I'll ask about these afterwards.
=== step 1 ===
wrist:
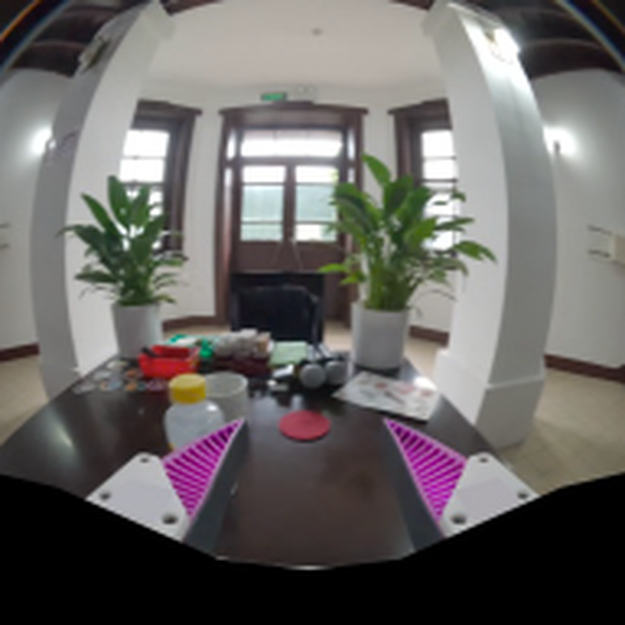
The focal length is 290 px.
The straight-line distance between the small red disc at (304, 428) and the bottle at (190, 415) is 26.0 centimeters.
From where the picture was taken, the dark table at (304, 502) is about 29.6 centimeters away.
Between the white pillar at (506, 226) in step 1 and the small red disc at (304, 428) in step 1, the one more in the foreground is the small red disc.
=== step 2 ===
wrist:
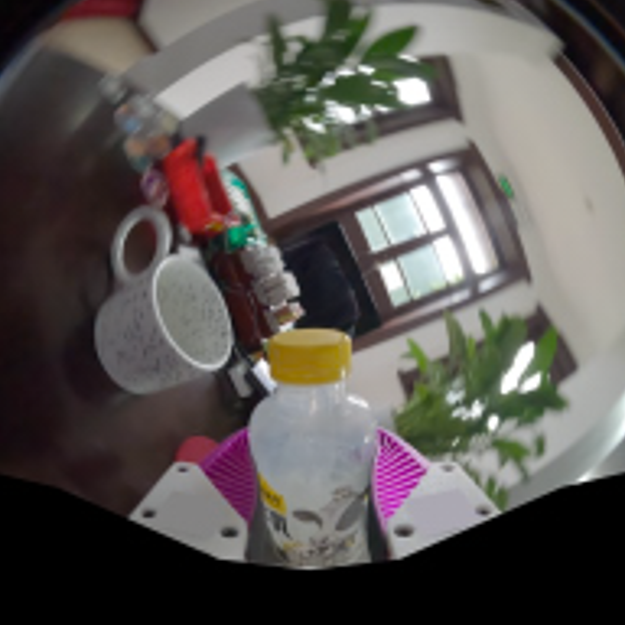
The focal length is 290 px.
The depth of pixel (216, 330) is 23.4 centimeters.
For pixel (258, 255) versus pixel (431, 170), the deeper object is pixel (431, 170).
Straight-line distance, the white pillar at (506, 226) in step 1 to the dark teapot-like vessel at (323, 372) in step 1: 103.5 centimeters.
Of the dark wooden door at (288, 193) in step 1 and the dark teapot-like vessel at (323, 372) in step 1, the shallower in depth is the dark teapot-like vessel.
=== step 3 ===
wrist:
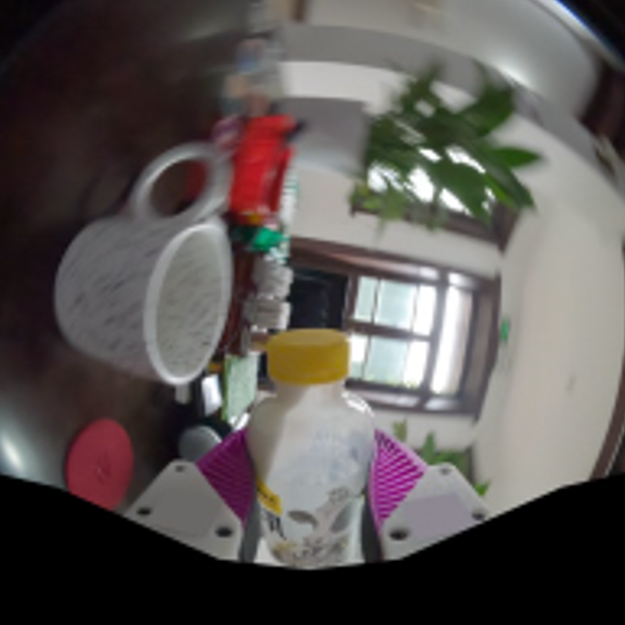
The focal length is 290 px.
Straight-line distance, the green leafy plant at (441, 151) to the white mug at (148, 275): 45.5 centimeters.
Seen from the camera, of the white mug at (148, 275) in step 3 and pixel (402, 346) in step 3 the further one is pixel (402, 346) in step 3.
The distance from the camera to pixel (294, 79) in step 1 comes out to 273.2 centimeters.
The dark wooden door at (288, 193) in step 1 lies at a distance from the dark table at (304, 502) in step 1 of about 374.8 centimeters.
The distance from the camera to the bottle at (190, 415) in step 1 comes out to 24.9 centimeters.
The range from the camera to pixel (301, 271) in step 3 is 98.0 centimeters.
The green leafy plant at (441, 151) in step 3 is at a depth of 37.1 centimeters.
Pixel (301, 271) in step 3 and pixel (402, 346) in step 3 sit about 284.1 centimeters from each other.
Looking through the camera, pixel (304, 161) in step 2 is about 301.2 centimeters away.
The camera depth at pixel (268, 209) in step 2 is 325.8 centimeters.
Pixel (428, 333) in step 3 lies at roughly 346.2 centimeters from the camera.
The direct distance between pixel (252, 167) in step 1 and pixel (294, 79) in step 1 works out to 139.2 centimeters.
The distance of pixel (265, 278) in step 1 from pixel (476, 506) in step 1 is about 127.6 centimeters.
